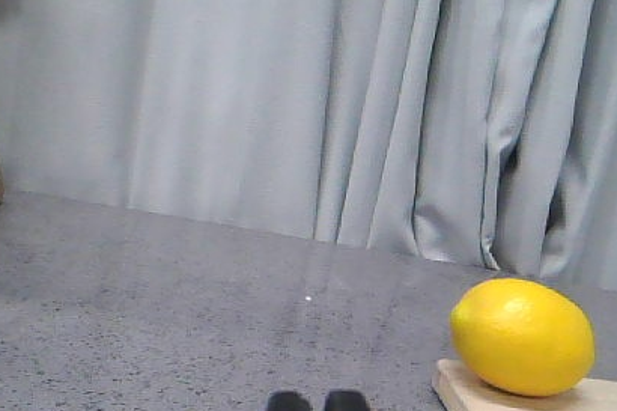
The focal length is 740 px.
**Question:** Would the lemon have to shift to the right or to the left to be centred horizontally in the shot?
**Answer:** left

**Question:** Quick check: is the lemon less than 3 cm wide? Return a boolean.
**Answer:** false

